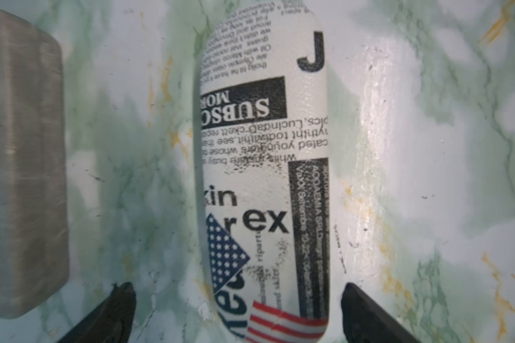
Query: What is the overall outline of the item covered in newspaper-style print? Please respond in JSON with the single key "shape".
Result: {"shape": "elongated with rounded ends"}
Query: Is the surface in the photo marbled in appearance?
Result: Yes, the surface has a marbled appearance.
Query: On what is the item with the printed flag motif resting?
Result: The item with the printed flag motif is resting on a white and green surface with yellowish veins.
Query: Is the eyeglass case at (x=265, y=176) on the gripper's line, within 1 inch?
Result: nope
